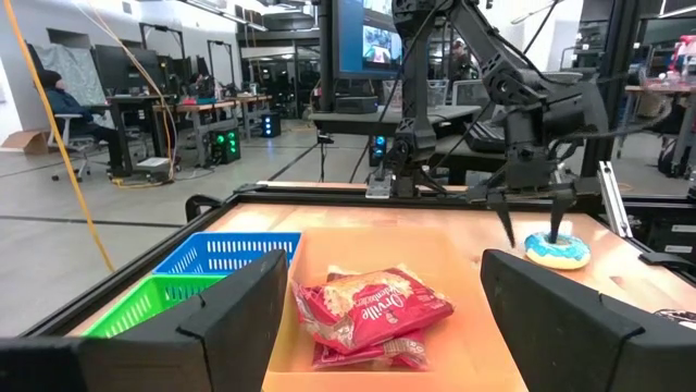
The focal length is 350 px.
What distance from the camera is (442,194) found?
77.4 cm

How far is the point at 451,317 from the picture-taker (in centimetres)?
38.8

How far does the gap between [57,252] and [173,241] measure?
2.510 metres

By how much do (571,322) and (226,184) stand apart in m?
3.919

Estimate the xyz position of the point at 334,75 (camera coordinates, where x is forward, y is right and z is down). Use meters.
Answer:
(1.113, -0.053, -0.392)

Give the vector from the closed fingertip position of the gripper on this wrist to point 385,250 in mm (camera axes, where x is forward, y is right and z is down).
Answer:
(364, 36, 50)

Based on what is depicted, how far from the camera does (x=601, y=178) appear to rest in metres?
0.666

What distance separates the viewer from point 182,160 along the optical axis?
4658mm

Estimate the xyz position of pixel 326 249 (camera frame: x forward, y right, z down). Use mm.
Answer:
(470, -32, 67)

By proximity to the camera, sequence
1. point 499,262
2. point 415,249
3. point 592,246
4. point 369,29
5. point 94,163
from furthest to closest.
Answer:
point 94,163 → point 369,29 → point 592,246 → point 415,249 → point 499,262

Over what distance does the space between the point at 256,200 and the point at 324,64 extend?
575 millimetres

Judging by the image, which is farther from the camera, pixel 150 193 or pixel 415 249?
pixel 150 193

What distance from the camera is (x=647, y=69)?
13.706 feet

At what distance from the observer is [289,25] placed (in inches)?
199.42

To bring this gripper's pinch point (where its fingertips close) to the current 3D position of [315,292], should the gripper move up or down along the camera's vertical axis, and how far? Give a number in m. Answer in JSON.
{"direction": "down", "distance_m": 0.077}

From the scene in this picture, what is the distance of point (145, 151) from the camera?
4429 mm

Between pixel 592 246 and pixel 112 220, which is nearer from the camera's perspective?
pixel 592 246

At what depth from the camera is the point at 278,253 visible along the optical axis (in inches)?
4.07

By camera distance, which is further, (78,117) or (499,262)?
(78,117)

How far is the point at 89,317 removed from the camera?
15.67 inches

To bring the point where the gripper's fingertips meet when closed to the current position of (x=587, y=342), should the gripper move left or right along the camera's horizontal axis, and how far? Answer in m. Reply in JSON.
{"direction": "right", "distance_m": 0.034}

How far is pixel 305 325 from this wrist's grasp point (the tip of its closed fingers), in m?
0.258

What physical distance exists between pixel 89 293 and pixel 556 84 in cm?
67.2

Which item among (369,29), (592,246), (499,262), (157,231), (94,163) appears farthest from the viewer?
(94,163)

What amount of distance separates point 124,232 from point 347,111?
2341 millimetres

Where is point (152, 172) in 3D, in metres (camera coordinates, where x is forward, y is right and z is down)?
(4.026, -2.280, -0.311)

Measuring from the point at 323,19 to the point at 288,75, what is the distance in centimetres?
448.3
